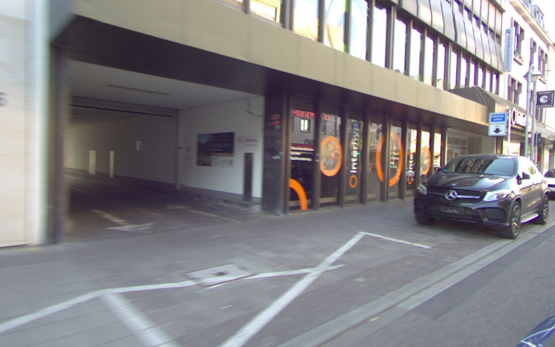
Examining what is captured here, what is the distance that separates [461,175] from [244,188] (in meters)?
5.26

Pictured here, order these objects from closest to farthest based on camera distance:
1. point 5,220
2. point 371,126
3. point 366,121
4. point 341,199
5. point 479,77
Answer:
point 5,220 < point 341,199 < point 366,121 < point 371,126 < point 479,77

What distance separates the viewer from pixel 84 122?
19.4 metres

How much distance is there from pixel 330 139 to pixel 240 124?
2616 mm

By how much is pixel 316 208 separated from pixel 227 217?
2865mm

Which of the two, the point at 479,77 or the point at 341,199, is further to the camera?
the point at 479,77

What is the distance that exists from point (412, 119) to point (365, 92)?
6259 millimetres

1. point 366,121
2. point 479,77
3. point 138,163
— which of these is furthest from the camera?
point 479,77

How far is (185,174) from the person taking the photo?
1210cm

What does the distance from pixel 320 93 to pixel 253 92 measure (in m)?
1.80

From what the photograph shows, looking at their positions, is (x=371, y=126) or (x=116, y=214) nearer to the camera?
(x=116, y=214)

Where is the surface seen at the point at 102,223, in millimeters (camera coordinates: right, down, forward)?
(-3497, 963, 6824)

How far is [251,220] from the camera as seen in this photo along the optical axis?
25.5 ft

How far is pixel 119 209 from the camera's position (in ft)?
28.0

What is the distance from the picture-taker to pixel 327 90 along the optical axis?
8.60m

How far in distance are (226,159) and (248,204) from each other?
6.00 feet

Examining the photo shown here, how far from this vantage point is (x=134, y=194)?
11.9 m

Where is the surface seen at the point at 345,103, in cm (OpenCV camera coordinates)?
(198, -199, 1063)

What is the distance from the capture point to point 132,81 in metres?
7.87

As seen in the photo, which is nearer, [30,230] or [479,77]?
[30,230]

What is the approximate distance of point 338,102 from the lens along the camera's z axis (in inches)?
416

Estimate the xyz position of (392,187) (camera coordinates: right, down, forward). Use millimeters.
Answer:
(4356, 515, 13910)

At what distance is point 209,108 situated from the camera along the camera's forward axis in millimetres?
11031
